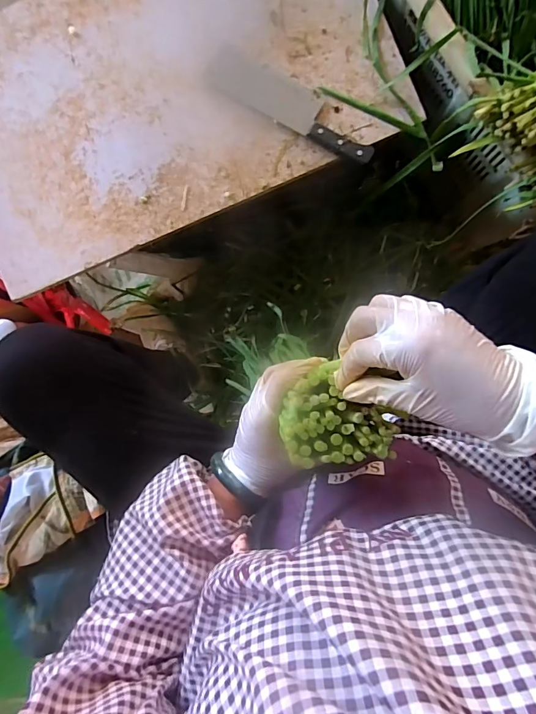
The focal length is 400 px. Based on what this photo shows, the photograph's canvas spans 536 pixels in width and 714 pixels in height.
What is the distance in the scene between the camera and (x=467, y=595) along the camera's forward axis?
22.2 centimetres

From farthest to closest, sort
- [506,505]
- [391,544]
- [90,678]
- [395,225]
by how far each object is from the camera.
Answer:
[395,225] > [506,505] > [90,678] > [391,544]

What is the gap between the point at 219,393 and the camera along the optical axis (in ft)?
2.646

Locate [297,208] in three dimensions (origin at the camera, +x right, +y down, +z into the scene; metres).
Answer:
(0.052, -0.268, 0.720)

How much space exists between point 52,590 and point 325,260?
87.5cm

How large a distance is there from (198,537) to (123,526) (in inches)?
3.38

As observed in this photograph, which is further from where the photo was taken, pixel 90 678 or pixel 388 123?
pixel 388 123

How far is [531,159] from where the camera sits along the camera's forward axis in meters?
0.492

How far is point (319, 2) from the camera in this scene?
0.580 meters

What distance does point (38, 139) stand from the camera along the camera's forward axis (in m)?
0.605

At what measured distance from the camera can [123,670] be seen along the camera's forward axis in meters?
0.312

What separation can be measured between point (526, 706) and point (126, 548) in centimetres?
31.9

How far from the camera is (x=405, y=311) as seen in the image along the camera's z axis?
0.889ft

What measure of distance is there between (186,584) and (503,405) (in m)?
0.291

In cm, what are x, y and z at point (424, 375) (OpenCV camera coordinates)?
(9.7, 1.1, 24.9)

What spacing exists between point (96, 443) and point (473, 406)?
39.1 centimetres

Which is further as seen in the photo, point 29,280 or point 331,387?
point 29,280

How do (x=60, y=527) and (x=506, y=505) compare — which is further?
(x=60, y=527)

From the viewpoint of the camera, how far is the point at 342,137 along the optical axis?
574 millimetres

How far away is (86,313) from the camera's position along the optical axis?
0.701 meters

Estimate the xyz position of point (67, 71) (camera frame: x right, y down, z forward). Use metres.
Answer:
(-0.302, -0.428, 0.601)

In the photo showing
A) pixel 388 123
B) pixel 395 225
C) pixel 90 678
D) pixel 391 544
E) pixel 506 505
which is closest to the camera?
pixel 391 544

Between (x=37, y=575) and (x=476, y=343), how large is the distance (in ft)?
3.152
